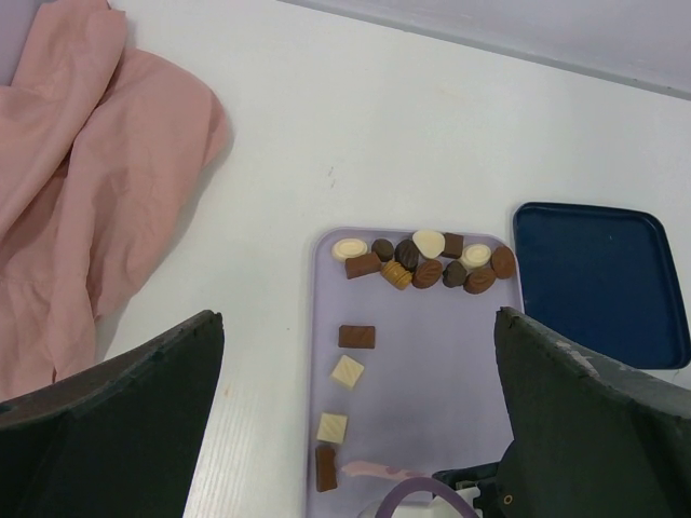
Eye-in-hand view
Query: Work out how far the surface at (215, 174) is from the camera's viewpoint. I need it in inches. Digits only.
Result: 20.3
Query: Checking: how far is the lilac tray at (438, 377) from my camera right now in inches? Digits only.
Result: 17.9
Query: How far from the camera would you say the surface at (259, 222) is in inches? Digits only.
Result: 19.6
